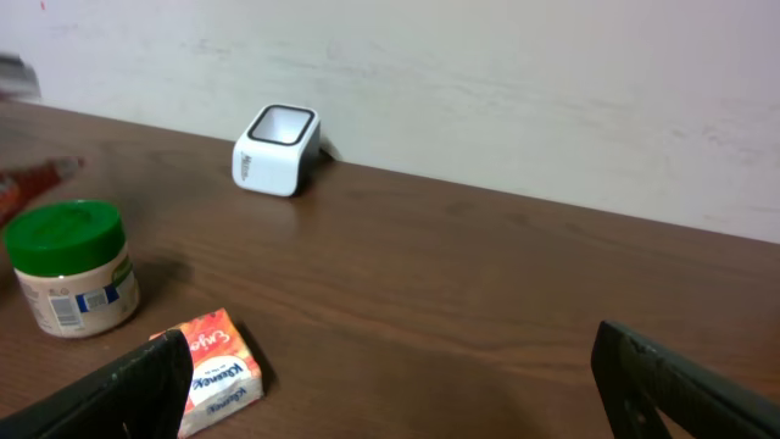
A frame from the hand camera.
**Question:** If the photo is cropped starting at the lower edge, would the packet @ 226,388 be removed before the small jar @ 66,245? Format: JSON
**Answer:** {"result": "yes"}

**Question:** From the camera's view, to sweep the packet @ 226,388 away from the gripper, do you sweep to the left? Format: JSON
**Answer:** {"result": "yes"}

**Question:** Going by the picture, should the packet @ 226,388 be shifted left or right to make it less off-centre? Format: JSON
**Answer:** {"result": "right"}

